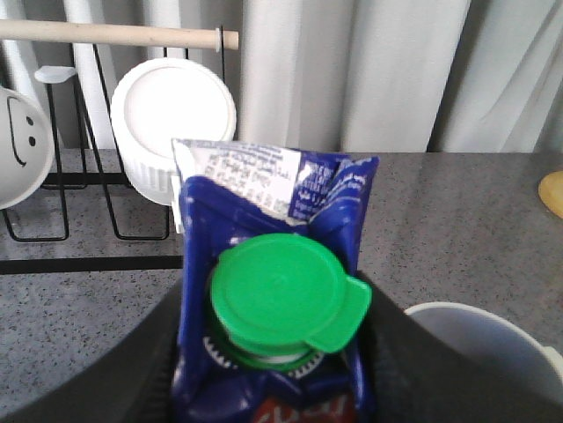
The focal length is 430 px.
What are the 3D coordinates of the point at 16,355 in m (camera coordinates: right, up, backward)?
(-0.176, -0.108, -0.287)

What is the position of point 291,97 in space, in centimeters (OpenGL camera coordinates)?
(1.1, 11.0, -50.2)

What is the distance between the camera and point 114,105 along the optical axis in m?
0.245

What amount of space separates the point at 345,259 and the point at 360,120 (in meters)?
0.457

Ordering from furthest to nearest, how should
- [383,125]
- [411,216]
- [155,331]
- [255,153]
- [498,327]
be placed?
1. [383,125]
2. [411,216]
3. [498,327]
4. [255,153]
5. [155,331]

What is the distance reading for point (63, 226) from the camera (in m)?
0.386

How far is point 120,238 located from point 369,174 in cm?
32.1

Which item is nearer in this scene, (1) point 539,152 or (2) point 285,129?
(2) point 285,129

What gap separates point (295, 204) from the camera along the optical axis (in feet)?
0.341

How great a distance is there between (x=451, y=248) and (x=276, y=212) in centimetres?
36.2

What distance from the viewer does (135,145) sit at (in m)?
0.246

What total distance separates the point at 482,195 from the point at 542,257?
10.9cm

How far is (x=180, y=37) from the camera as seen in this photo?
1.030 feet

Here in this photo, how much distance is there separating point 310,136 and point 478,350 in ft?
1.118

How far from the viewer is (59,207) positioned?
1.339 feet

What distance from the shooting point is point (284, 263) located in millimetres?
89

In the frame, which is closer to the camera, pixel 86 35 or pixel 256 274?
pixel 256 274

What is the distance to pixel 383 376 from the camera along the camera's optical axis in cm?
8.1

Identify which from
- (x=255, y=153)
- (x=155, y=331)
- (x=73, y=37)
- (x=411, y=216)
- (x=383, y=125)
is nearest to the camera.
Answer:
(x=155, y=331)

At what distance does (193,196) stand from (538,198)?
1.689ft

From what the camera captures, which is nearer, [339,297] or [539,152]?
[339,297]

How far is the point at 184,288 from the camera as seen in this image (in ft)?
0.285

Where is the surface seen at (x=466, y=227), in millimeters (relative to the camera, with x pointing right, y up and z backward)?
(191, -37, -450)
